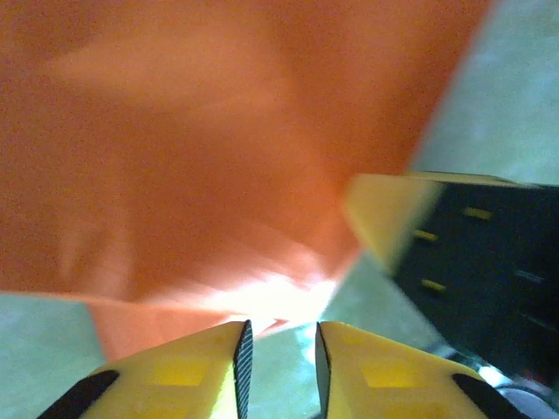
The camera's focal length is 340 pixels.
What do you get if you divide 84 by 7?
84 divided by 7 is 12.
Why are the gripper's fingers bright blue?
They aren't blue; the gripper's fingers are yellow with dark tips.
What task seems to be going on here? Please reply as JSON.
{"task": "possibly handling or reaching for an orange sheet-like item", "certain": false}
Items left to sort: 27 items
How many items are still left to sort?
There are 27 items left to sort.
The point at (x=200, y=148) is on the left or the right of the end effector?
Left
Still short of the point at (x=200, y=148) after the jaws advance 30 mm straight ahead? True or false?
True
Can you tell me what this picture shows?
A blurry close-up shows a shiny orange sheet-like item over a pale greenish surface, with yellow gripper fingers at the bottom and a dark and yellow object on the right.
